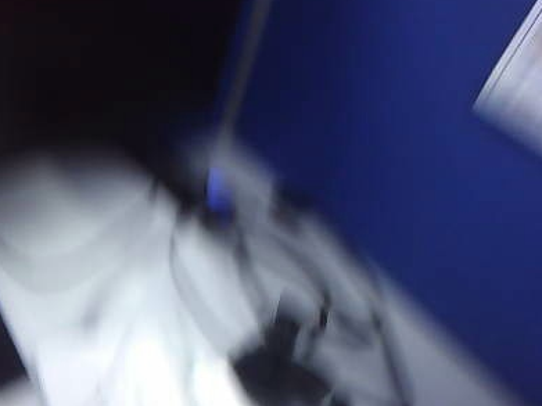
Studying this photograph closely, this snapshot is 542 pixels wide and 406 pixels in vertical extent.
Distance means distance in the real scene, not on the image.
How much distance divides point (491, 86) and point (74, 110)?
31.6 cm

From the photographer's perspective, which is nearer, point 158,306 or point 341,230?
point 158,306

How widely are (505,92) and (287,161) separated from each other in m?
0.28

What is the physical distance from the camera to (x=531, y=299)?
531mm

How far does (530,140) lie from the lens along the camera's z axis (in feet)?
1.61

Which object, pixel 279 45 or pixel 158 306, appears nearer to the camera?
pixel 158 306

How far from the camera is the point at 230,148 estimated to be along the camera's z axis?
0.77m

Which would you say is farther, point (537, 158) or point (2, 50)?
point (537, 158)

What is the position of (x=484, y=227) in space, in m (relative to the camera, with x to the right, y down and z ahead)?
(0.181, 0.021, 0.544)

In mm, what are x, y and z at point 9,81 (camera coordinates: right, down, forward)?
(-152, -71, 362)

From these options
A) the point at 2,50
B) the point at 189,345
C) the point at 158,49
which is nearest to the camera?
the point at 2,50

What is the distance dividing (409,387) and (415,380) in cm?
1.2

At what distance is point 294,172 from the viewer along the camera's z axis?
2.334 feet

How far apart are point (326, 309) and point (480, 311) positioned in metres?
0.14

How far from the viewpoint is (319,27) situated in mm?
618

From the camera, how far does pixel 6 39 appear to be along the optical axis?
0.34m

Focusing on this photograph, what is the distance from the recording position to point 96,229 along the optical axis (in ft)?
1.86

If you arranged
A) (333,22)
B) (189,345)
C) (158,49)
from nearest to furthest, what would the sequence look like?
1. (158,49)
2. (189,345)
3. (333,22)

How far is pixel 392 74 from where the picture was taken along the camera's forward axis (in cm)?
56.8

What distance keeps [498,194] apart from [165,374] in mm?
303

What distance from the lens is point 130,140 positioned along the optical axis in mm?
675

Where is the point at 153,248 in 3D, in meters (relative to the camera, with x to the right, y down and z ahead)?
(-0.108, 0.042, 0.571)

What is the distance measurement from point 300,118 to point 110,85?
0.960ft
